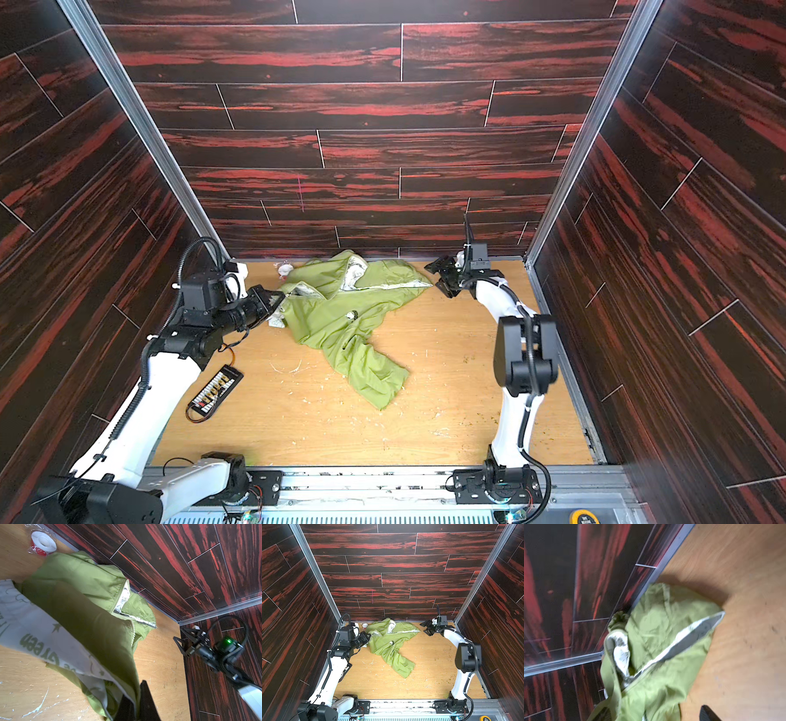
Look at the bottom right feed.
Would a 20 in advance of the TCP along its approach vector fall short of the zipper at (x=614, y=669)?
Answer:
No
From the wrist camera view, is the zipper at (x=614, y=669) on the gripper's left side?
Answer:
Yes
